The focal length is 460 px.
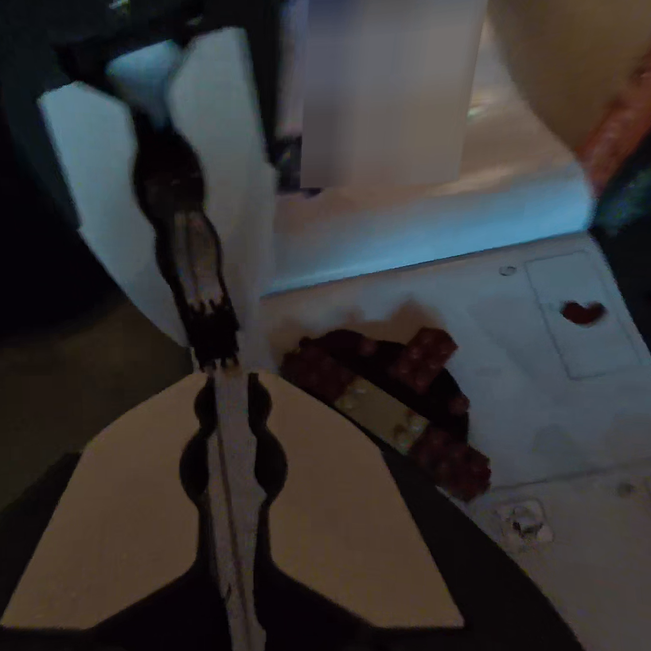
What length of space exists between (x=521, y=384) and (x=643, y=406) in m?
0.04

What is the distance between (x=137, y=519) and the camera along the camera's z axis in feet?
0.23

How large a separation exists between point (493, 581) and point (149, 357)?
0.550 feet

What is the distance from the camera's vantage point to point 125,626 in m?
0.05

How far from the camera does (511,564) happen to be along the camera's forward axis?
73 millimetres

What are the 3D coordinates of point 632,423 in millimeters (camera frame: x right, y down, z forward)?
(109, 40, 191)

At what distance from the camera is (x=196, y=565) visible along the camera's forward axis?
6.3 cm

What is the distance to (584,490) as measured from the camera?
17.7cm

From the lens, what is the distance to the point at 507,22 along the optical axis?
302mm

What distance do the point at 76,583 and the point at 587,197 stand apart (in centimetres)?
23.8

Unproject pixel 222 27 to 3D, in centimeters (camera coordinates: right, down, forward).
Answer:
(-3.4, -8.8, 15.8)

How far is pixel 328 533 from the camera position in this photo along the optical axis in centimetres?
7.3

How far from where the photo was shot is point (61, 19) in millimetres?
148

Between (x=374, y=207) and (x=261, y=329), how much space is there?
0.07 meters

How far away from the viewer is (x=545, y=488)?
6.96 inches

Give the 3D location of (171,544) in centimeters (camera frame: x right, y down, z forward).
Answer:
(-2.5, 3.5, 6.6)
